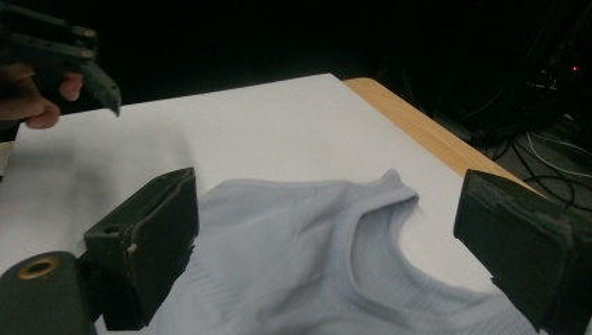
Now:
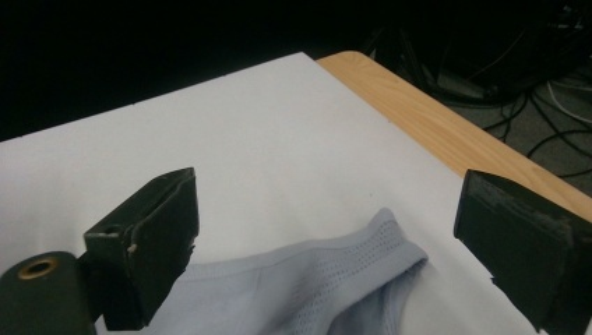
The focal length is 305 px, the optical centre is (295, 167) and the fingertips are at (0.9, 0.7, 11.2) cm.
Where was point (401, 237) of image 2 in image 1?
[401, 183]
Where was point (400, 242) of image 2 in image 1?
[400, 185]
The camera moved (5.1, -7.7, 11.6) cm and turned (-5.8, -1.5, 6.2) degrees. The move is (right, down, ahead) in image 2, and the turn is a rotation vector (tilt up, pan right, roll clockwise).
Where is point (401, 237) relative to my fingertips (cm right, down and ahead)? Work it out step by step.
In image 1: (401, 183)
Lens distortion: small
Corrected for the turn = (401, 183) rotated by (5.8, 1.5, -6.2) degrees = (410, 140)
Shift in y = 140 - 237 = -97 px
Pixels from centre = 140 - 167 = -27 px
Depth = (focal length * move down - pixels from centre * move ahead) / shift = (305 * (-7.7) - (-27) * 11.6) / (-97) = (-2348.5 - (-313.2)) / (-97) = -2035.3 / (-97) = 21.0 cm
Right of the camera = (x - centre x) * depth / focal length = (401 - 295) * 21.0 / 305 = 7.3 cm
Down from the camera = (y - centre y) * depth / focal length = (237 - 167) * 21.0 / 305 = 4.8 cm
Offset = (right, down, depth) - fingertips = (7.3, 4.8, 21.0) - (0.9, 0.7, 11.2) = (6.4, 4.1, 9.8) cm
Would the fingertips close on that exact spot? no
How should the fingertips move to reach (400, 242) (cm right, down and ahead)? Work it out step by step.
In image 1: (400, 185)
Lens distortion: small
Corrected for the turn = (400, 185) rotated by (5.8, 1.5, -6.2) degrees = (409, 142)
Shift in y = 142 - 242 = -100 px
Pixels from centre = 142 - 167 = -25 px
Depth = (focal length * move down - pixels from centre * move ahead) / shift = (305 * (-7.7) - (-25) * 11.6) / (-100) = (-2348.5 - (-290)) / (-100) = -2058.5 / (-100) = 20.6 cm
Right of the camera = (x - centre x) * depth / focal length = (400 - 295) * 20.6 / 305 = 7.1 cm
Down from the camera = (y - centre y) * depth / focal length = (242 - 167) * 20.6 / 305 = 5.1 cm
Offset = (right, down, depth) - fingertips = (7.1, 5.1, 20.6) - (0.9, 0.7, 11.2) = (6.2, 4.4, 9.4) cm
Would the fingertips close on that exact spot? no
